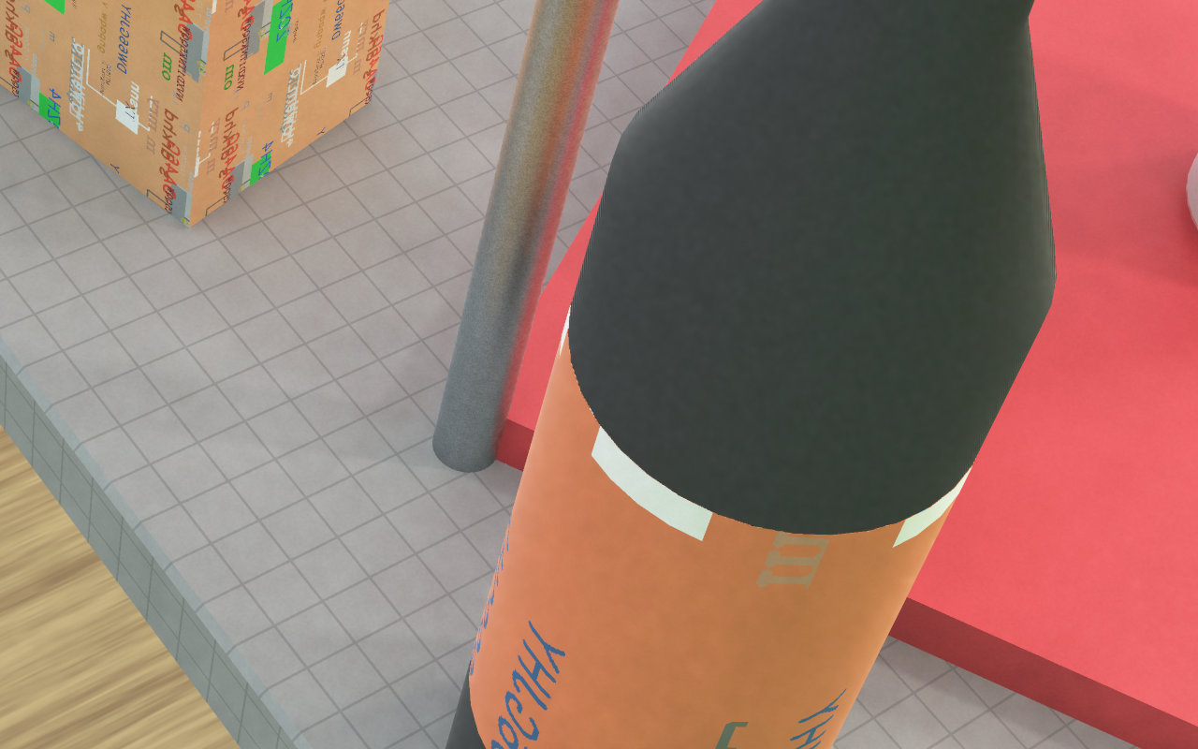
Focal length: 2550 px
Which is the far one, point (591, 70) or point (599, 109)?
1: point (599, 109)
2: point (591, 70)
1: point (599, 109)

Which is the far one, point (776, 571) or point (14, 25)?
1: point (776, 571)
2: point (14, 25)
2: point (14, 25)

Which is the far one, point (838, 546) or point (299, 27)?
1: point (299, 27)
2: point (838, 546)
1: point (299, 27)

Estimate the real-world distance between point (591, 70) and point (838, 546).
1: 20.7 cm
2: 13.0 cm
2: 13.0 cm

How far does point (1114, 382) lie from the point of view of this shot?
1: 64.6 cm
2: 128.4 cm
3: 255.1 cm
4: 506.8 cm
1: 64.6 cm

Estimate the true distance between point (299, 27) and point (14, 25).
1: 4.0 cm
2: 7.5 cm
2: 7.5 cm

